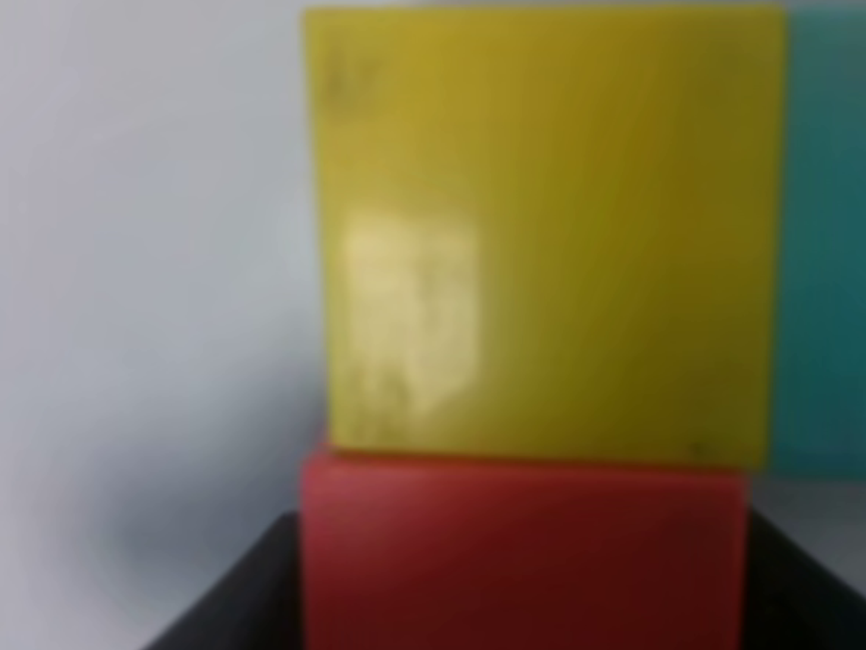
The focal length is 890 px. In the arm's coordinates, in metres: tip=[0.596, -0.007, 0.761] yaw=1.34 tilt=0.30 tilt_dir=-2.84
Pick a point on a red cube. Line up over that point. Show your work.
Red cube: pixel (522, 568)
Spot straight below the gripper: (492, 549)
Offset right in the picture ~ 0.005 m
Offset up in the picture ~ 0.007 m (measured in the arm's xy plane; from this camera angle, the point appears below the landing spot)
Picture right, in the arm's axes = (cos(yaw), sin(yaw)) = (cos(1.34), sin(1.34)) = (0.229, 0.973)
Picture up, in the arm's axes = (-sin(yaw), cos(yaw)) = (-0.973, 0.229)
Move = offset right * picture right + offset up * picture up = 0.005 * (0.229, 0.973) + 0.007 * (-0.973, 0.229) = (-0.006, 0.006) m
New position = tip + move = (0.596, -0.007) + (-0.006, 0.006) = (0.590, -0.001) m
Distance to move = sqrt((-0.006)**2 + 0.006**2) = 0.008 m
Lined up before moving (within 0.02 m)? 0.008 < 0.02, so yes
